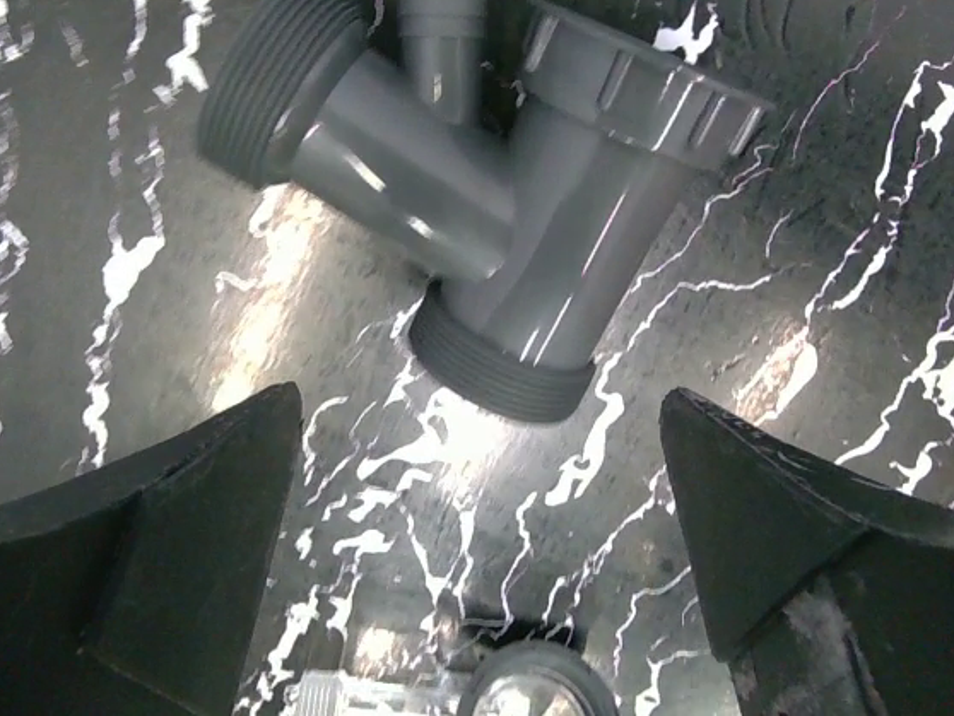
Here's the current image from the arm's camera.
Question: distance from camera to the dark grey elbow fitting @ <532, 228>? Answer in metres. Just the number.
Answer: 0.175

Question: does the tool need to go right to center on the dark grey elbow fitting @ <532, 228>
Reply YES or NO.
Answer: YES

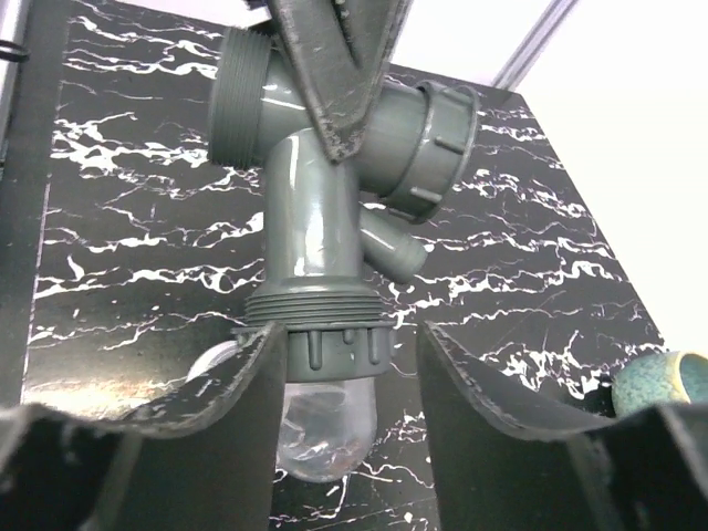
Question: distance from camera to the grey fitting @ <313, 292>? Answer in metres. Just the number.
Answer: 0.157

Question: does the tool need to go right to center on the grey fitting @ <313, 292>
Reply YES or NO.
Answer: NO

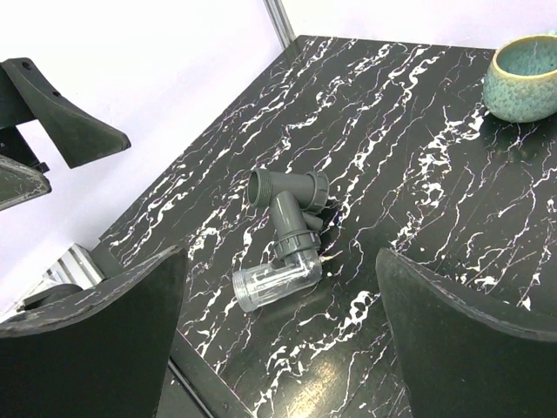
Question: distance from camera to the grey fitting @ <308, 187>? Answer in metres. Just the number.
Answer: 0.497

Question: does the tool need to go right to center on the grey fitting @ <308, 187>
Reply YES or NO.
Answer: YES

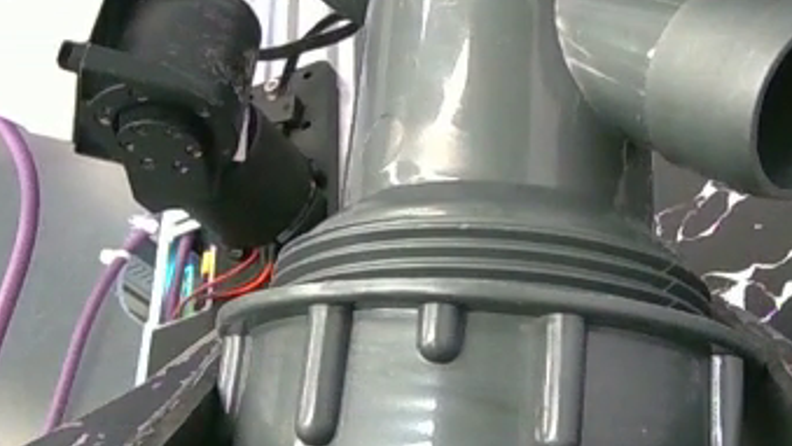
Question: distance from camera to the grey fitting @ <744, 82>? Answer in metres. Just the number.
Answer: 0.097

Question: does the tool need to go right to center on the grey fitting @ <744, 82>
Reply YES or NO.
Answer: YES

